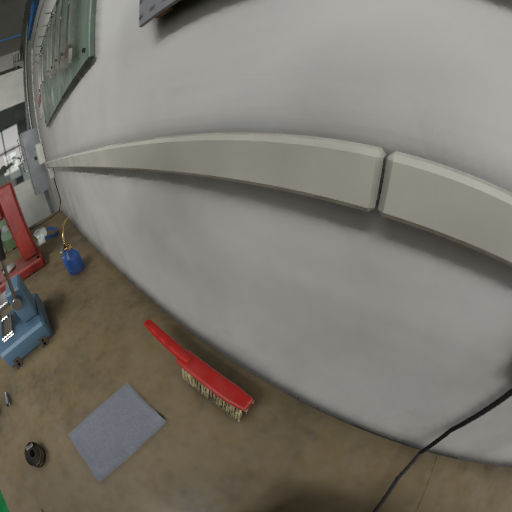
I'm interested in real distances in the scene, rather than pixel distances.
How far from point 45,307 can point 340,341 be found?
0.881m

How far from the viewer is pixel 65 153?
621 millimetres

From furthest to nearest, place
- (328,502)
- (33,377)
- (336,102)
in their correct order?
1. (33,377)
2. (328,502)
3. (336,102)

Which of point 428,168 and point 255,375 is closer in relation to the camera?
point 428,168

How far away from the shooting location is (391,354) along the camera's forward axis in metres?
0.200

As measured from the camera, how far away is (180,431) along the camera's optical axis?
0.313 meters

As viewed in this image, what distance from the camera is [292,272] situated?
0.230 meters

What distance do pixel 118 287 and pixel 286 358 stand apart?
577mm

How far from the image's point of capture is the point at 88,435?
265 mm

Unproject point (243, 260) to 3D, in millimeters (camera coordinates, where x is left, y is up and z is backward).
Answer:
(15, -5, -268)

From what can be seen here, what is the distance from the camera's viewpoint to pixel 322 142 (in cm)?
12.5

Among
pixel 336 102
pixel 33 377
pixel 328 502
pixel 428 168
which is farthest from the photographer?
pixel 33 377

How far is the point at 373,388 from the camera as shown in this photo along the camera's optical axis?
9.54 inches

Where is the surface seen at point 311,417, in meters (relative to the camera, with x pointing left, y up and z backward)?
(-0.101, -0.293, -0.335)

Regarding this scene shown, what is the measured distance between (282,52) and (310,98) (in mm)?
45

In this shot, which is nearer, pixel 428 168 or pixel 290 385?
pixel 428 168

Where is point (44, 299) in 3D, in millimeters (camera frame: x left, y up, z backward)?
(769, -158, -569)

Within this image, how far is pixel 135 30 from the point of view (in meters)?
0.170

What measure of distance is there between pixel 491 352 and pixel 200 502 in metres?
0.442

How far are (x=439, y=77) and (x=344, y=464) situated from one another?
0.492 meters

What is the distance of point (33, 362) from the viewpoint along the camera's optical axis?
36.7cm

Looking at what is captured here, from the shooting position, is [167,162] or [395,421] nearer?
[167,162]

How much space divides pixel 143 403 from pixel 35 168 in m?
2.387
